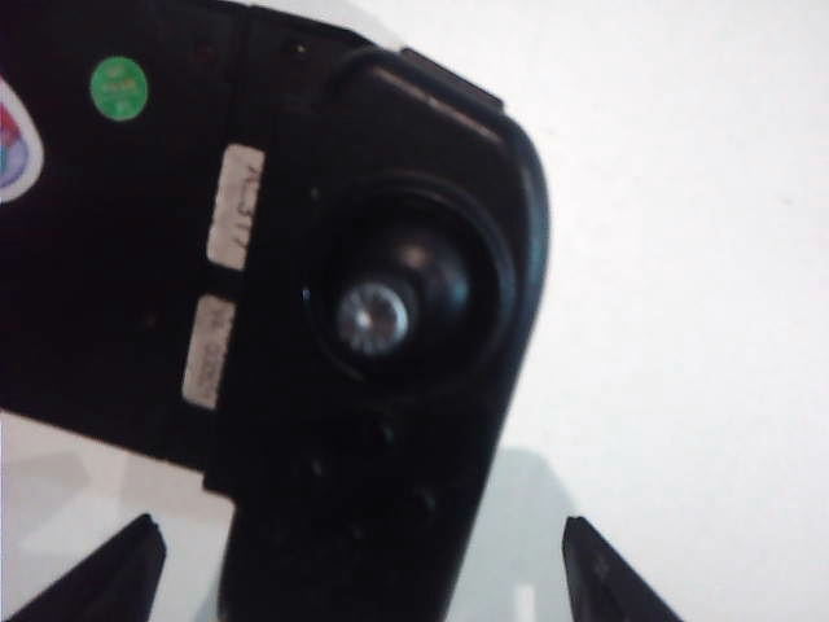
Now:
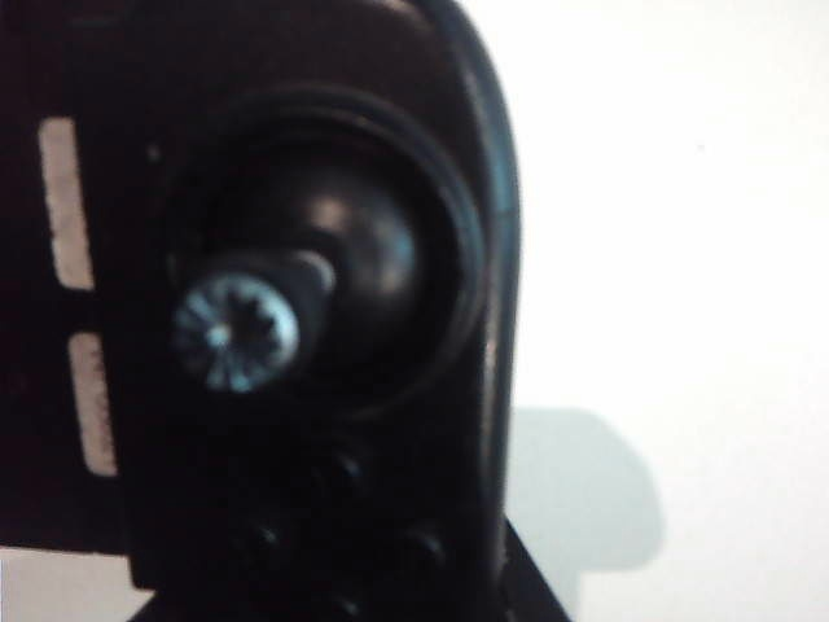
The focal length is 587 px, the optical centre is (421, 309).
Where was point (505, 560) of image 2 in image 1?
on the gripper
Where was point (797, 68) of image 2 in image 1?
out of view
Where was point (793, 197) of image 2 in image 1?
out of view
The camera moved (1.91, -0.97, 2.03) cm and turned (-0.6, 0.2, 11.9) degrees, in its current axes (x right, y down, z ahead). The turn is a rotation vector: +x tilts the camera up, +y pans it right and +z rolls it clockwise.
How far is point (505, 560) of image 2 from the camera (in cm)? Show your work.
Same point in image 1: it moves with the camera, so can't triangulate
Depth: about 8.4 cm
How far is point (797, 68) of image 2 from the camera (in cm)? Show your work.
Same point in image 1: out of view, so can't triangulate
Depth: about 8.2 cm
